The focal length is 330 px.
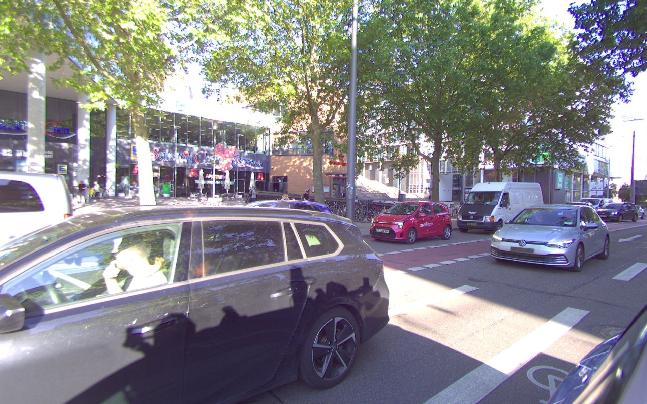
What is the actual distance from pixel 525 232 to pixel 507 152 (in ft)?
93.9

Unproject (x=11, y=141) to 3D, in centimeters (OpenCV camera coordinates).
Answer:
(-2526, -451, 2750)

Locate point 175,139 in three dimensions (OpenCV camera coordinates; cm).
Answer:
(-1630, -642, 3799)

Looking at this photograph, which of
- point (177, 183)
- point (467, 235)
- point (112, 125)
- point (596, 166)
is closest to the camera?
point (467, 235)

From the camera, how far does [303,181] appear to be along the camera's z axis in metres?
45.1

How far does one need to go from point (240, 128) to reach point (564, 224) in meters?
45.7

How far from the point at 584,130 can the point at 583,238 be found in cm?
2935

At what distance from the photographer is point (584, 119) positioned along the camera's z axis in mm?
27088

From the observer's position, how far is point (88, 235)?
1.83 meters

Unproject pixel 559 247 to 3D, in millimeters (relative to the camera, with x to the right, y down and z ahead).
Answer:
(5064, 999, 7056)

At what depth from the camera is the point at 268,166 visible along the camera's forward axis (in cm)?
4639

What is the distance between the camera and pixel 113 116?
3416cm

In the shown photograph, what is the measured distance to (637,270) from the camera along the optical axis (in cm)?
731

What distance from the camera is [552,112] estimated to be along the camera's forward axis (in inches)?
1011

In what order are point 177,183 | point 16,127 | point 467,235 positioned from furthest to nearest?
1. point 177,183
2. point 16,127
3. point 467,235

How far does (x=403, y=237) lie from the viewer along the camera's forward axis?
446 inches

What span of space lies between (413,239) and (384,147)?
1636 centimetres

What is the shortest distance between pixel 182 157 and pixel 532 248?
38.7 m

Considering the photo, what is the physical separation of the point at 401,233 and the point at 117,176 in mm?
34288

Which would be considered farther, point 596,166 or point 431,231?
point 596,166

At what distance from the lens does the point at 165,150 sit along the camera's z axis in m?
38.3

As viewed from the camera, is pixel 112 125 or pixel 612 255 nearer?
pixel 612 255

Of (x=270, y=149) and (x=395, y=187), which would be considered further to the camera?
(x=395, y=187)
